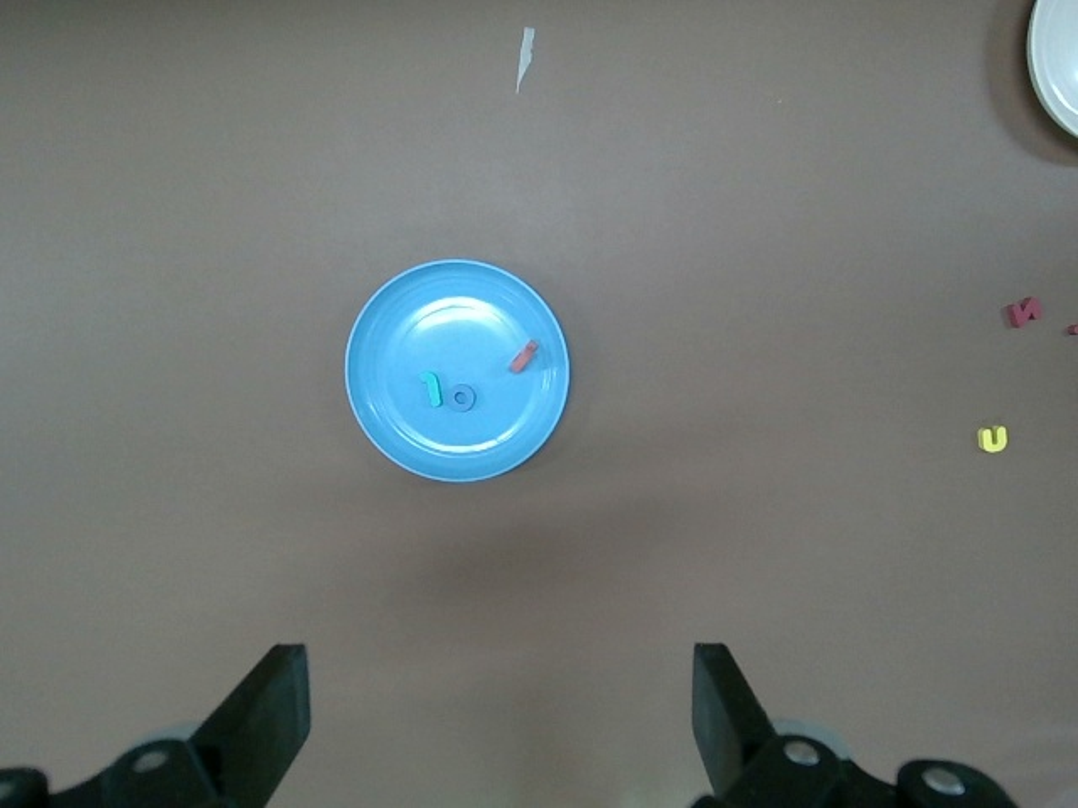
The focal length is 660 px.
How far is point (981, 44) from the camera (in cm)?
57.2
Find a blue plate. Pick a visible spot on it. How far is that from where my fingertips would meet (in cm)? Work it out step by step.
Where the fingertips would meet: pixel (503, 657), depth: about 16.4 cm
Blue plate: pixel (440, 399), depth: about 59.5 cm
Ahead = object depth - fingertip depth = 59.5 - 16.4 = 43.1 cm
Right of the fingertips: about -8.4 cm
Down from the fingertips: about -7.3 cm
Distance = sqrt(ahead^2 + right^2 + down^2) = sqrt(43.1^2 + (-8.4)^2 + (-7.3)^2) = 44.5 cm
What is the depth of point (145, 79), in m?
0.551
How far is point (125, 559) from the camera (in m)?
0.614
